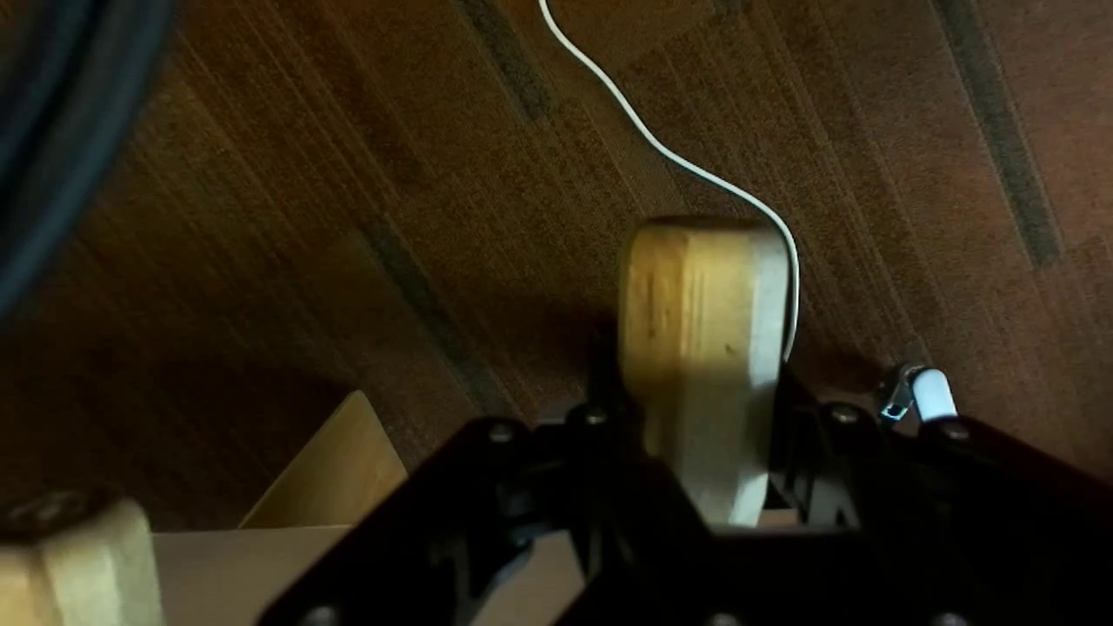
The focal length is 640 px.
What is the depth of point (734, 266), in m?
0.135
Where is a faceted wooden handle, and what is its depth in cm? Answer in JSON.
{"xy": [700, 304], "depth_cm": 13.6}
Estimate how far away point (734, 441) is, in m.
0.143
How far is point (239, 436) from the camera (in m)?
1.041
